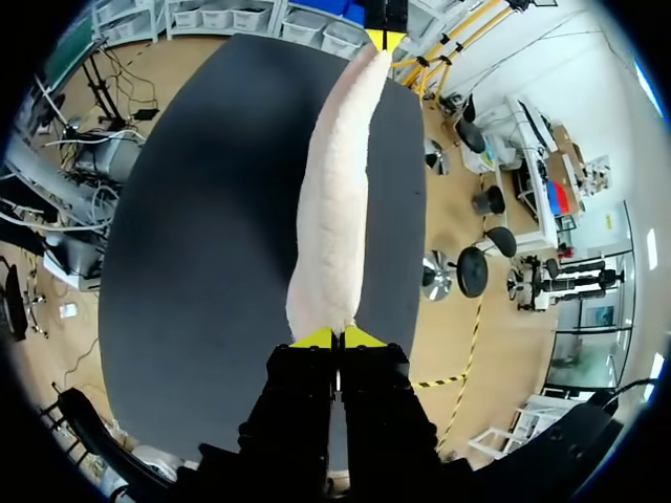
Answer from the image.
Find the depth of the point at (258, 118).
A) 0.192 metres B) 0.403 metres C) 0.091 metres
B

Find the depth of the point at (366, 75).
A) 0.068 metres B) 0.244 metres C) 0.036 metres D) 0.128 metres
D

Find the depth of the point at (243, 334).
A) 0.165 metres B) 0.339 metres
B

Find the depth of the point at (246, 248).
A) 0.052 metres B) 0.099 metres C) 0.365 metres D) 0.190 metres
C

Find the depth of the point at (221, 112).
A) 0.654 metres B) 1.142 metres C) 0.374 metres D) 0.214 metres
C

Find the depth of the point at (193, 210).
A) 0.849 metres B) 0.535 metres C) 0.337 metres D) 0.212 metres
C

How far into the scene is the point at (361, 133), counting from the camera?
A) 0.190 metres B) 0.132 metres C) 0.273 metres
B

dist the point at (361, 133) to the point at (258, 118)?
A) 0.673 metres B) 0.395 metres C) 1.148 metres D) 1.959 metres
B

